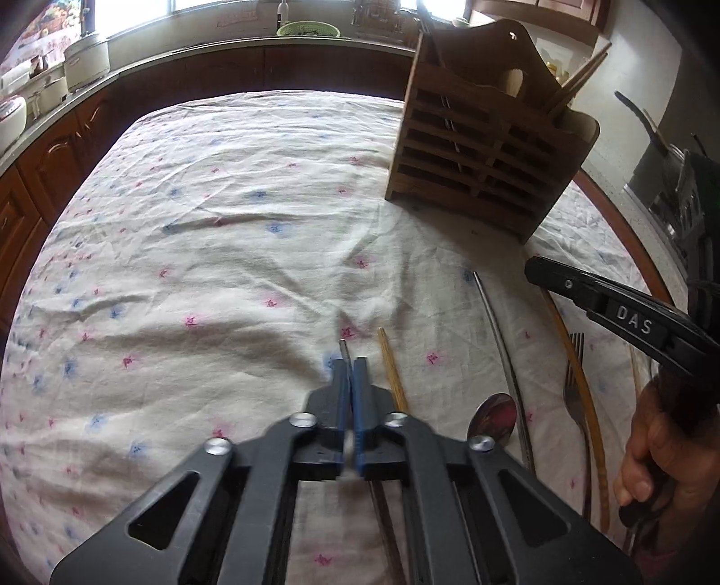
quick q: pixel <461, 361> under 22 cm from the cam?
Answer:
Yes
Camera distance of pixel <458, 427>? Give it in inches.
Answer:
It's 4.9 in away.
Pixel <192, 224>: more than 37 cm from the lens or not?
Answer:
No
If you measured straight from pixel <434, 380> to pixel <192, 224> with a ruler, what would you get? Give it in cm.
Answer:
About 18.7 cm.
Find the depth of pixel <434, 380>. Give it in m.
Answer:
It's roughly 0.137 m from the lens.
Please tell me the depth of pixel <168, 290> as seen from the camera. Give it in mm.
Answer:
It's 143 mm away.
